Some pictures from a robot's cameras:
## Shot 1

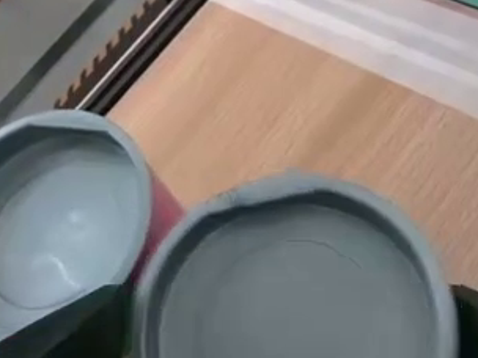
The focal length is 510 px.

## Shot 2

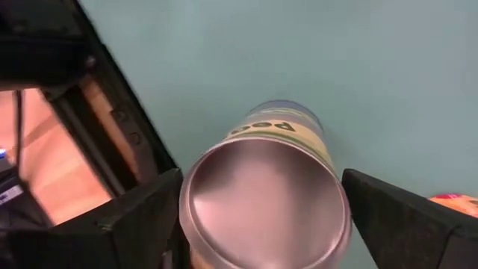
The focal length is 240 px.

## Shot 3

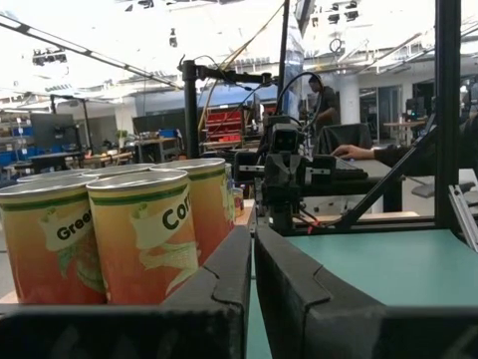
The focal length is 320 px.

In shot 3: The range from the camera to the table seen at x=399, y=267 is five hundred seventy-seven millimetres.
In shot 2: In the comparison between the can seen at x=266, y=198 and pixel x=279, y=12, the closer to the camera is the can seen at x=266, y=198.
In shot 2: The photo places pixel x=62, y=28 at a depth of one hundred fifty-five millimetres.
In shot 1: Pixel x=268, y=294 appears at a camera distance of one hundred six millimetres.
